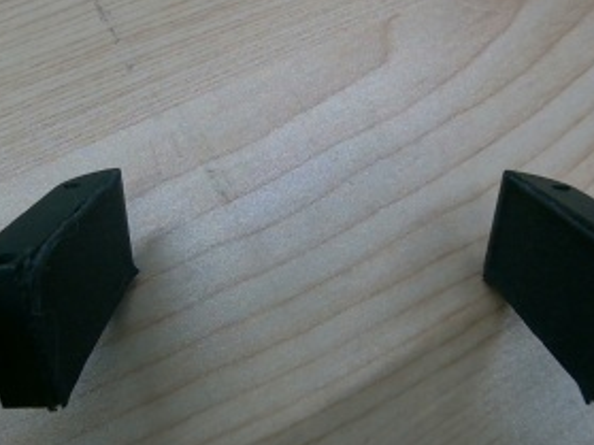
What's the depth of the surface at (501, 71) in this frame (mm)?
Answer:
roughly 129 millimeters
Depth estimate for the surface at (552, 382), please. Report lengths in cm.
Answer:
roughly 9.8 centimeters
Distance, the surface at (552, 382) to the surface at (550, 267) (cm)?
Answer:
roughly 3.5 centimeters
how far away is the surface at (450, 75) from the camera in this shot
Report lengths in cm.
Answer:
roughly 12.8 centimeters
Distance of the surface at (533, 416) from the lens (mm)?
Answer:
roughly 95 millimeters
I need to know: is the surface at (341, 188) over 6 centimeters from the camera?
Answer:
yes
